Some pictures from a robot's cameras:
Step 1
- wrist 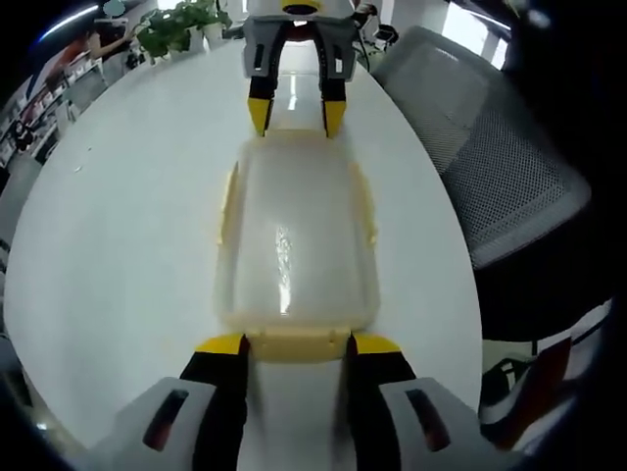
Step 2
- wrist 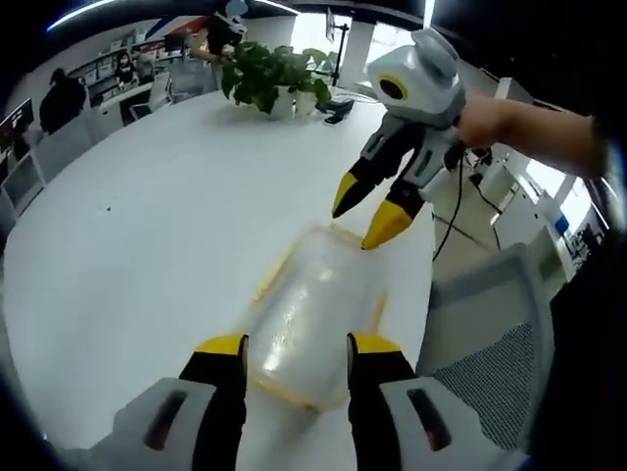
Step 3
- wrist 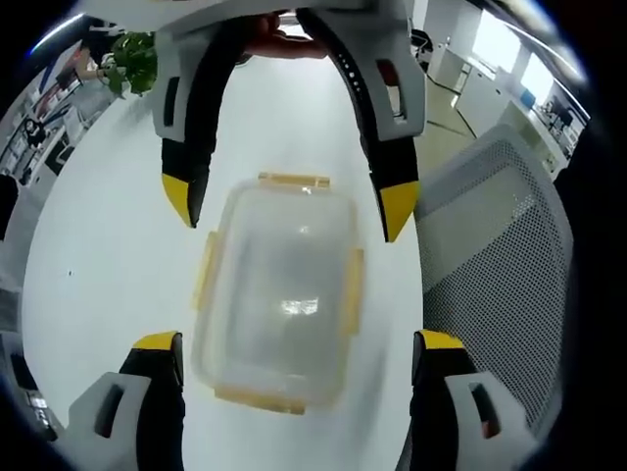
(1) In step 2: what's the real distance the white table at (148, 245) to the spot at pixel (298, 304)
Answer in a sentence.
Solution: That's roughly 24.2 centimetres.
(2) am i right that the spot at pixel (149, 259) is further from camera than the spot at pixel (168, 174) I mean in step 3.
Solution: yes
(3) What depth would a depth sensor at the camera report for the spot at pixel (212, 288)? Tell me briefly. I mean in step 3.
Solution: Maybe 20.6 centimetres.
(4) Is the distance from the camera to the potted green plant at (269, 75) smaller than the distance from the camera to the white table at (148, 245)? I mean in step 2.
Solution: no
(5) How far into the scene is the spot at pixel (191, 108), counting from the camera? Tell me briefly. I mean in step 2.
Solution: 67.9 centimetres, roughly.
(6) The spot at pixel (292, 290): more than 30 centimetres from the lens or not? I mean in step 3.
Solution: no
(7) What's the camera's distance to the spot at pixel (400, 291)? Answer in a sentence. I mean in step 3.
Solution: I'd say 20.7 centimetres.
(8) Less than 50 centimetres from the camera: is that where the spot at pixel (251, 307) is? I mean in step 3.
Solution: yes
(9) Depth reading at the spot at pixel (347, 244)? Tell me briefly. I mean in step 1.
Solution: 15.3 centimetres or so.
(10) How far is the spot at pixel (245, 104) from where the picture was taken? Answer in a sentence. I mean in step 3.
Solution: It's about 34.8 centimetres away.
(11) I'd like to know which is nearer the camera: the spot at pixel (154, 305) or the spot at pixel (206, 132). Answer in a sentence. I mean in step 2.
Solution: The spot at pixel (154, 305) is the nearer one.
